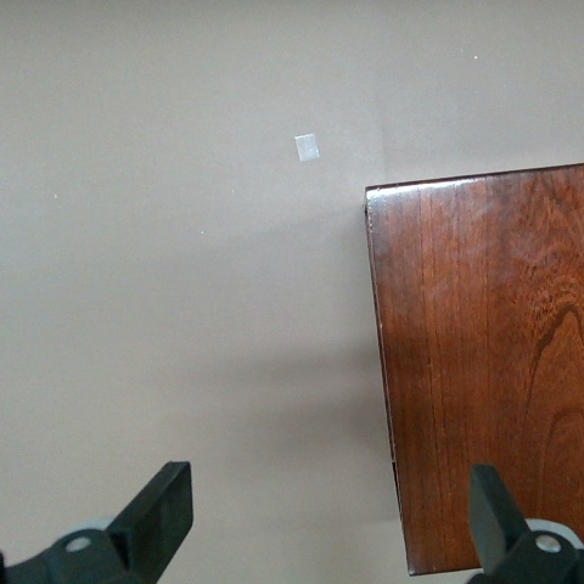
**Question:** how far should the hand go to the side and up or down to be in front of the block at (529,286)
Answer in cm. No need to be exact.
**Answer:** Right: 15cm, then up: 5cm

**Question:** Say the depth of the block. Answer in cm. No need to be exact.
**Answer:** 39cm

